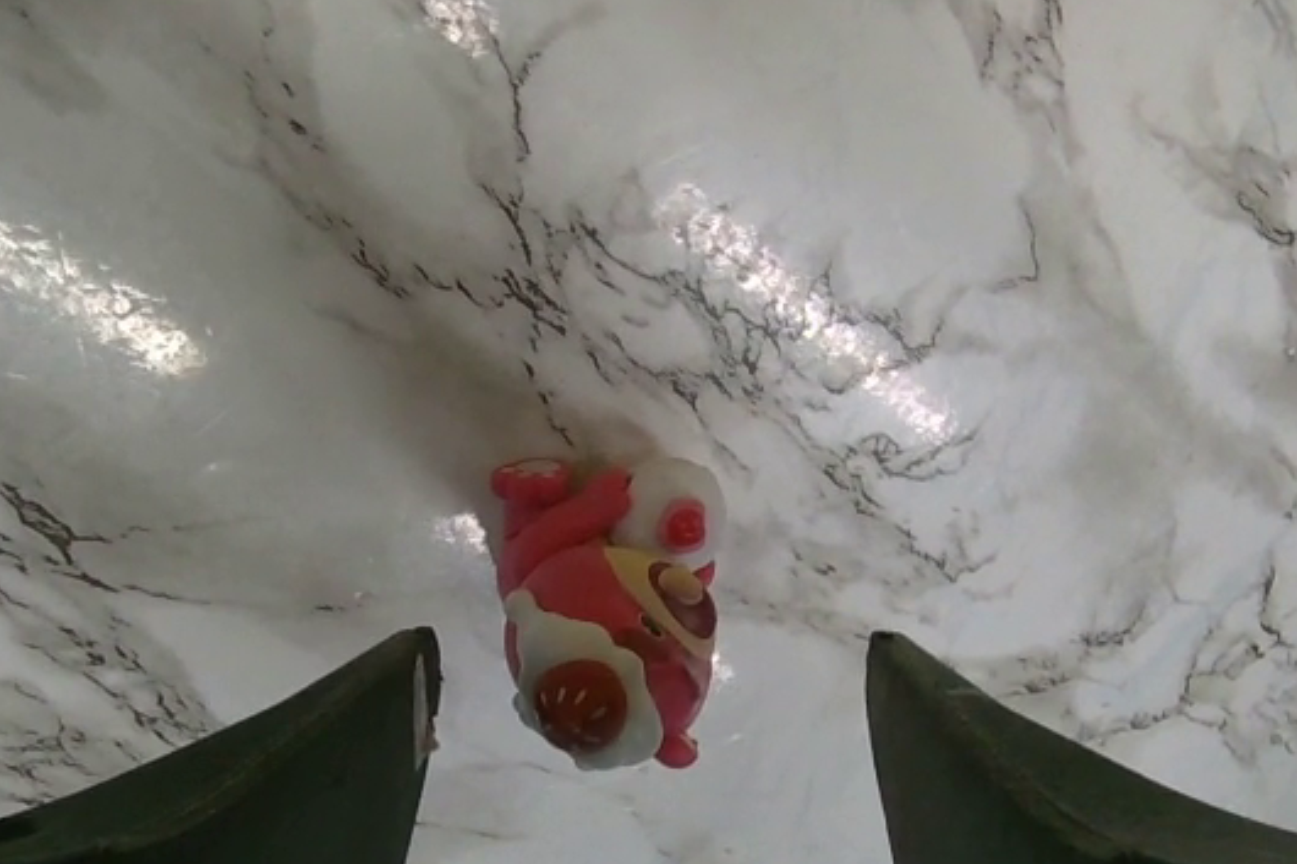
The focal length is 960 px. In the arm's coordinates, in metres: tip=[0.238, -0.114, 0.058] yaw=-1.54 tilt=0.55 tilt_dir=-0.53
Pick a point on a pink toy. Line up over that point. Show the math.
Pink toy: pixel (608, 561)
Going straight down, the gripper lands at: (645, 646)
Offset right in the picture ≈ -0.003 m
Offset up in the picture ≈ 0.011 m
Picture right, in the arm's axes = (cos(yaw), sin(yaw)) = (cos(-1.54), sin(-1.54)) = (0.031, -1.000)
Picture up, in the arm's axes = (-sin(yaw), cos(yaw)) = (1.000, 0.031)
Move = offset right × picture right + offset up × picture up = -0.003 × (0.031, -1.000) + 0.011 × (1.000, 0.031) = (0.011, 0.003) m
Goal = tip + move = (0.238, -0.114) + (0.011, 0.003) = (0.249, -0.111) m
Length of the move = √(0.011² + 0.003²) = 0.011 m
Lined up before moving (within 0.02 m)? 0.011 < 0.02, so yes
